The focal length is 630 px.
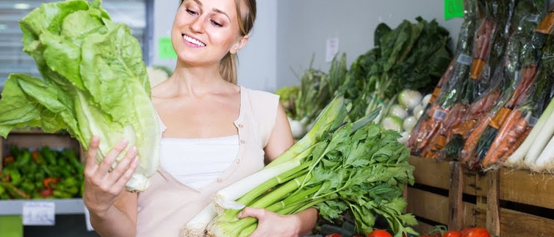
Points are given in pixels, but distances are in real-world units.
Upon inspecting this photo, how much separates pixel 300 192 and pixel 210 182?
0.31 meters

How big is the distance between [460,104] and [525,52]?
44cm

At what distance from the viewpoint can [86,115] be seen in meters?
1.48

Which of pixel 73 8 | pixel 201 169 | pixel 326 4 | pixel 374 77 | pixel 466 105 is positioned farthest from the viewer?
pixel 326 4

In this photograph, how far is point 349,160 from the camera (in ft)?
6.82

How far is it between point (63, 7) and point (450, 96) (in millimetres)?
2001

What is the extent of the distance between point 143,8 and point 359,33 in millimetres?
2803

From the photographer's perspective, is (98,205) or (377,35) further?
(377,35)

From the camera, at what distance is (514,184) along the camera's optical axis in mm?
2176

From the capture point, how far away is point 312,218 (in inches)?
83.8

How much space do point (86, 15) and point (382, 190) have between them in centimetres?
120

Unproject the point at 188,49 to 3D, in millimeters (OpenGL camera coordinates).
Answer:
(-273, 213, -1946)

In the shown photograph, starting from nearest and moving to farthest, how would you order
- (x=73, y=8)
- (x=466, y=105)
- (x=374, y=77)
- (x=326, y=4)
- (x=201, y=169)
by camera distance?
(x=73, y=8) → (x=201, y=169) → (x=466, y=105) → (x=374, y=77) → (x=326, y=4)

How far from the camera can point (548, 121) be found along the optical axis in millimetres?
2230

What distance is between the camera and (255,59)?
20.8 feet

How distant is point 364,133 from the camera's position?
2.16m

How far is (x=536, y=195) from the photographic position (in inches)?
81.0

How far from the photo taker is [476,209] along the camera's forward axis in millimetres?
2383

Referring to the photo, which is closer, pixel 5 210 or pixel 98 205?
pixel 98 205

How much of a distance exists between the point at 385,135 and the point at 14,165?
3321 millimetres

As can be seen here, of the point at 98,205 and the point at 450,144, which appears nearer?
the point at 98,205

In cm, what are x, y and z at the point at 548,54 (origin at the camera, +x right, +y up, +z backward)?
(102, 24, -236)

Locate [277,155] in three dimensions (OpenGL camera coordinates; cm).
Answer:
(0, -13, -223)
